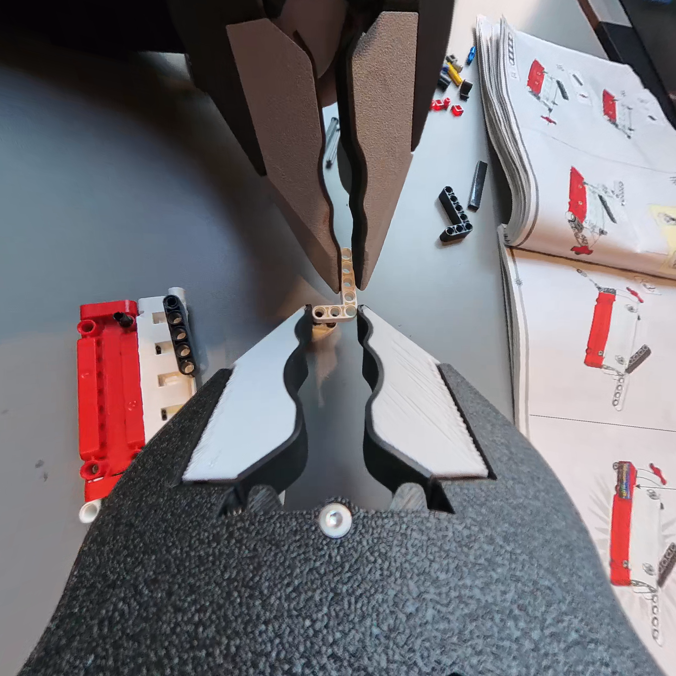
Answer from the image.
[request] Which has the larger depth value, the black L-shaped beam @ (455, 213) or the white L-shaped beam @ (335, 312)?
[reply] the black L-shaped beam
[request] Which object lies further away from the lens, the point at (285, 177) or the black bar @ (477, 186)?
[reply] the black bar @ (477, 186)
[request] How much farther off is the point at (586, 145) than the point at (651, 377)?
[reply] 42 millimeters
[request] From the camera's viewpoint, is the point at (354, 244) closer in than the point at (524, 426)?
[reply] yep
